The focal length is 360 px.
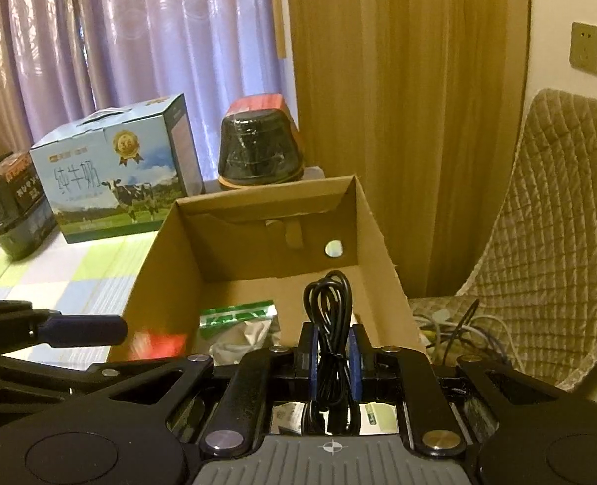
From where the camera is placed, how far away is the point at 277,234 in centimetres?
44.5

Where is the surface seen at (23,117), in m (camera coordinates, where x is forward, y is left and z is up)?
(1.309, 1.301, 0.575)

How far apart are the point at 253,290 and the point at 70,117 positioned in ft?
4.767

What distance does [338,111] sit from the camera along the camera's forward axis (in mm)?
690

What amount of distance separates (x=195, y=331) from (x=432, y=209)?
2.081 ft

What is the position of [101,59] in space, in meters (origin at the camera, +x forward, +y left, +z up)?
(1.254, 0.842, 0.757)

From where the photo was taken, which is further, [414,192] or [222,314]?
[414,192]

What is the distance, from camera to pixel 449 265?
37.49 inches

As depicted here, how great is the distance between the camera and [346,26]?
0.594 metres

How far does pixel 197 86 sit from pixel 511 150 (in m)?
1.183

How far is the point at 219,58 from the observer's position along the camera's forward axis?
4.338ft

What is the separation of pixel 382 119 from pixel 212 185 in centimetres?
36.8

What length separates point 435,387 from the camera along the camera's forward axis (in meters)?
0.071

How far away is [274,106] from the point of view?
0.524 m

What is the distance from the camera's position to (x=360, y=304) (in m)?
0.427

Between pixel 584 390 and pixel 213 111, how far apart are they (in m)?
1.552

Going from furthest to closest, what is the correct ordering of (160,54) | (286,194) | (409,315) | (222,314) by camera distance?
(160,54), (286,194), (222,314), (409,315)

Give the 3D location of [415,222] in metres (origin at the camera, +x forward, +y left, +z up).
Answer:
(0.860, -0.280, 0.048)

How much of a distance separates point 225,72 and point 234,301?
1.187m

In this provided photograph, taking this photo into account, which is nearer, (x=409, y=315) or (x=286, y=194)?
(x=409, y=315)

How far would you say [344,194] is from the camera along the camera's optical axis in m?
0.417

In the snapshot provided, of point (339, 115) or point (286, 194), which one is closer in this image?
point (286, 194)

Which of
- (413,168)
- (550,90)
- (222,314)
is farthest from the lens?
(413,168)
